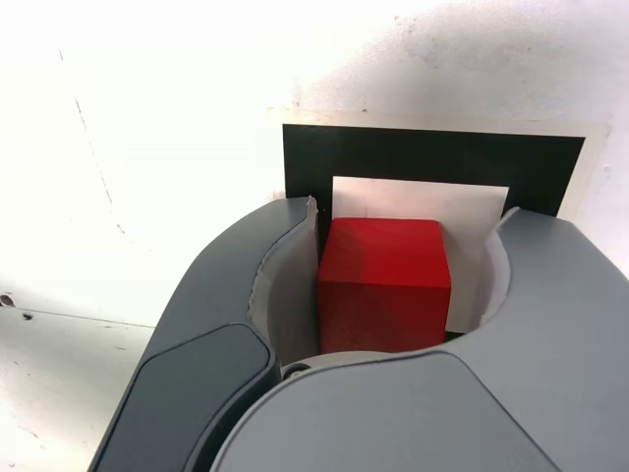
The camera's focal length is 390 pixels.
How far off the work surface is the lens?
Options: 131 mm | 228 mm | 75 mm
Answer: 131 mm
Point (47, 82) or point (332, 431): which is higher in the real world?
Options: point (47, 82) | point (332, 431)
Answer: point (332, 431)
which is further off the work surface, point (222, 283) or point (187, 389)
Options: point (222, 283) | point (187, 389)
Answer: point (187, 389)
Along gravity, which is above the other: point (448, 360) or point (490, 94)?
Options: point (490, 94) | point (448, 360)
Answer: point (448, 360)
